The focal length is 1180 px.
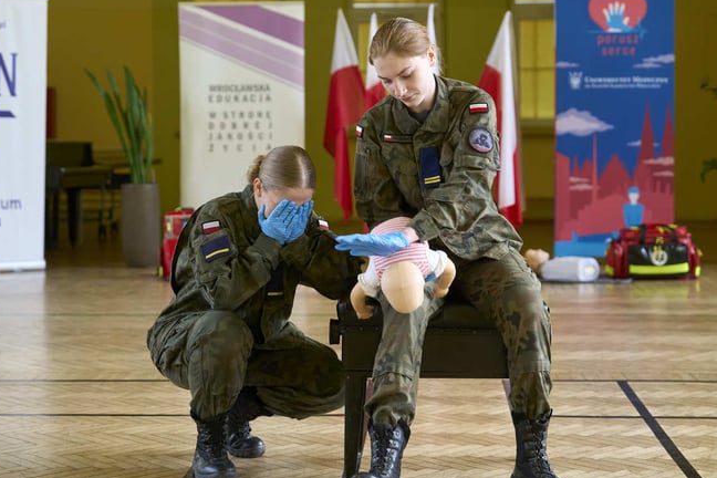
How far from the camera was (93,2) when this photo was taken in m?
12.8

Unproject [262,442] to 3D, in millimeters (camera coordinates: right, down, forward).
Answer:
(-254, 539, 3130)

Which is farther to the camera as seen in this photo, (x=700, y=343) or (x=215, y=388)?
(x=700, y=343)

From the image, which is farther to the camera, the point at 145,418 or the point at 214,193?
the point at 214,193

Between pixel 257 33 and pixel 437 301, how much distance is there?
209 inches

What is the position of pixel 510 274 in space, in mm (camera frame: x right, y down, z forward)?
(343, 81, 2655)

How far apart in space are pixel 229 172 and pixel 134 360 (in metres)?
3.29

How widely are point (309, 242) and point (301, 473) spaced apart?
22.4 inches

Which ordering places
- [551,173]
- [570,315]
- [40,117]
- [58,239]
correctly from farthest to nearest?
[551,173]
[58,239]
[40,117]
[570,315]

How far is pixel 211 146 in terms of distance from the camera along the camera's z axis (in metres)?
7.64

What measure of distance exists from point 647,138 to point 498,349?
5301 mm

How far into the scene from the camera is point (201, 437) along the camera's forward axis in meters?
2.77

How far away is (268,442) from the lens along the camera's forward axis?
319 cm

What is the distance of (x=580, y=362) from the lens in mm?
4387

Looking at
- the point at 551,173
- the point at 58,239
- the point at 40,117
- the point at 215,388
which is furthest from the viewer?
the point at 551,173

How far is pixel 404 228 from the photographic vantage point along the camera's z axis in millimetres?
2527

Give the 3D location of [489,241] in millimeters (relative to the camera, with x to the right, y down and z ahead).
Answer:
(302, 6, 2709)

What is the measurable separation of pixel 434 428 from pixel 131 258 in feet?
16.6

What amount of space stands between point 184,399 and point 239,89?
420cm

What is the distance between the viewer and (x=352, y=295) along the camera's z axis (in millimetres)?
2587

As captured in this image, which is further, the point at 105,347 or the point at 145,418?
the point at 105,347

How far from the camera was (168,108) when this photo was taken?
1272 cm

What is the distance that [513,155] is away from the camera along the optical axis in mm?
7545
